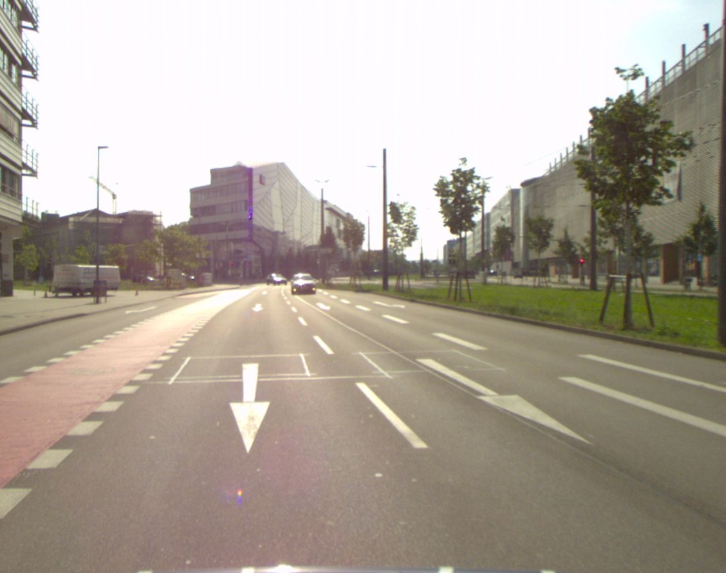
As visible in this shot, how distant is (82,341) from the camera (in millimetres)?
13845

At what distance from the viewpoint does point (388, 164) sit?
40.3 m

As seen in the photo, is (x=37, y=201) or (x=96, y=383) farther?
(x=37, y=201)

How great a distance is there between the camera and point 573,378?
957cm

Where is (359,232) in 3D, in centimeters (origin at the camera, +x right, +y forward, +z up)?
(-82, 4855, 443)

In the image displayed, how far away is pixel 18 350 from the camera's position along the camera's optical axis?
40.0 ft

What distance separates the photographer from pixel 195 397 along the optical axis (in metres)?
7.73

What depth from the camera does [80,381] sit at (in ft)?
28.5

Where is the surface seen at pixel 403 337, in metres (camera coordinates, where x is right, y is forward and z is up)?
(0.79, 14.80, -1.23)

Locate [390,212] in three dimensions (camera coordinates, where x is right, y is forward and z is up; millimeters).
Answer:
(1267, 37886, 4686)

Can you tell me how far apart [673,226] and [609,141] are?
64413 millimetres

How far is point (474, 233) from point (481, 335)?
40.8ft

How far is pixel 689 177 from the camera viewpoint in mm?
68904

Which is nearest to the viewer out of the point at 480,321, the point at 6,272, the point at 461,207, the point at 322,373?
the point at 322,373

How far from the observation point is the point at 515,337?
14.5 meters

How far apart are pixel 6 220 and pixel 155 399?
27016 millimetres

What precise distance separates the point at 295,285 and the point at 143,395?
34605mm

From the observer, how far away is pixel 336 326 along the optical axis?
57.6 feet

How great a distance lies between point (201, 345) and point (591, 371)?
7856 millimetres

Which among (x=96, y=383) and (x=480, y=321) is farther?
(x=480, y=321)

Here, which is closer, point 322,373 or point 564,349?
point 322,373

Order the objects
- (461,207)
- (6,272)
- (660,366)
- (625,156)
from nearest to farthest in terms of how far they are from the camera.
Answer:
(660,366), (625,156), (461,207), (6,272)

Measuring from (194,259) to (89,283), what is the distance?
1105 inches
